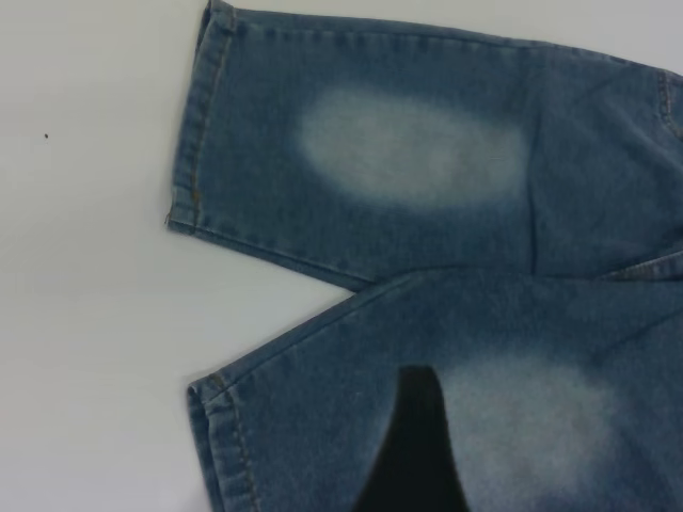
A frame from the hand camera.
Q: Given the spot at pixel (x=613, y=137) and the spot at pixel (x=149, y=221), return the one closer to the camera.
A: the spot at pixel (x=149, y=221)
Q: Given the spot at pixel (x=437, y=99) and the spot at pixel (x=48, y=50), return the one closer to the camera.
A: the spot at pixel (x=48, y=50)
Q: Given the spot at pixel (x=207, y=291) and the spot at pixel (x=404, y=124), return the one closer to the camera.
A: the spot at pixel (x=207, y=291)
